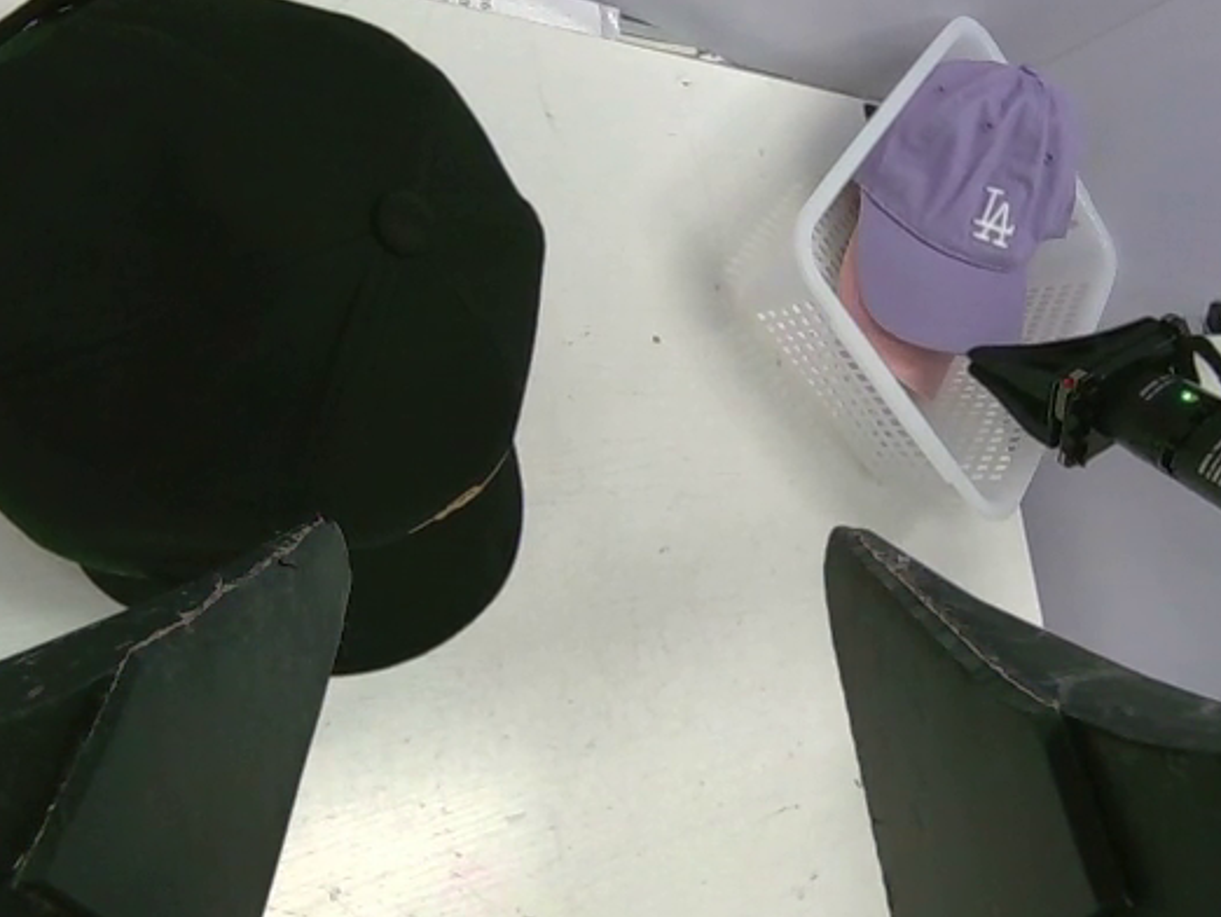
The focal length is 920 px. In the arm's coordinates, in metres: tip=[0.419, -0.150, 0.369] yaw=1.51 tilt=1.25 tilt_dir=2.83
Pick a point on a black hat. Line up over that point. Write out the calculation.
Black hat: at (190, 295)
Where the gripper would land: (165, 647)
Error right in the picture: about -0.048 m (measured in the arm's xy plane; from this camera angle, the point appears right of the landing spot)
Error up in the picture: about 0.068 m
Picture right, in the arm's axes = (cos(yaw), sin(yaw)) = (cos(1.51), sin(1.51)) = (0.061, 0.998)
Picture up, in the arm's axes = (-sin(yaw), cos(yaw)) = (-0.998, 0.061)
Move = error right * picture right + error up * picture up = -0.048 * (0.061, 0.998) + 0.068 * (-0.998, 0.061) = (-0.071, -0.044) m
Target = tip + move = (0.419, -0.150) + (-0.071, -0.044) = (0.348, -0.194) m
Distance to move = sqrt((-0.071)^2 + (-0.044)^2) = 0.084 m
Lined up before moving (within 0.02 m)? 0.084 >= 0.02, so no
